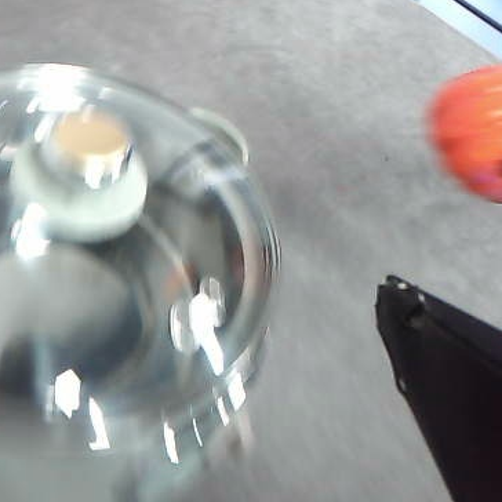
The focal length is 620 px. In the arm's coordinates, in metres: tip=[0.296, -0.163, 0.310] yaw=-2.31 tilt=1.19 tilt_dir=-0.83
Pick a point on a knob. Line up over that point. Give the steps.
Knob: pixel (82, 166)
Where the gripper would land: below the picture
Error right in the picture ≈ -0.022 m
Error up in the picture ≈ 0.147 m
Picture right, in the arm's axes = (cos(yaw), sin(yaw)) = (cos(-2.31), sin(-2.31)) = (-0.674, -0.739)
Picture up, in the arm's axes = (-sin(yaw), cos(yaw)) = (0.739, -0.674)
Move = error right * picture right + error up * picture up = -0.022 * (-0.674, -0.739) + 0.147 * (0.739, -0.674) = (0.123, -0.083) m
Target = tip + move = (0.296, -0.163) + (0.123, -0.083) = (0.419, -0.246) m
Length of the move = sqrt(0.123^2 + (-0.083)^2) = 0.148 m
Lined up before the move (within 0.02 m)? 0.148 >= 0.02, so no
